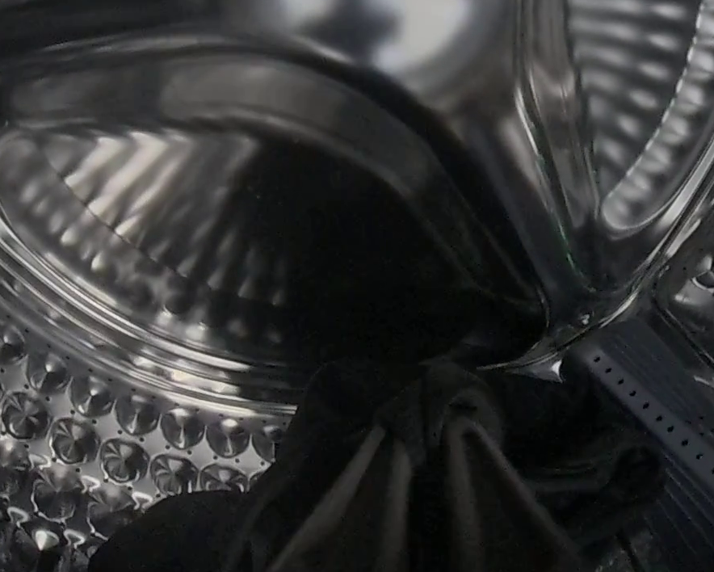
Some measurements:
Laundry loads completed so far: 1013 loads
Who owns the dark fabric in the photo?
Can't tell from the photo

Is point (672, 300) farther from the camera than point (631, 409), or is it the other way around? Return JSON.
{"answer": "point (672, 300)"}

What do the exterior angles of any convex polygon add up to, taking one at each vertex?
They add up to 360 degrees.

Do you think point (145, 376) or point (683, 533) is closer to the camera? Return JSON.
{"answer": "point (683, 533)"}

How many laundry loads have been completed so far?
1013 loads

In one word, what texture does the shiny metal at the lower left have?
Dimpled

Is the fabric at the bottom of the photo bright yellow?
No, it's dark

I want to know how far the dark ribbed lifter seen at (679, 452) is from the camera. Use mm. Return JSON.
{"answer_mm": 157}

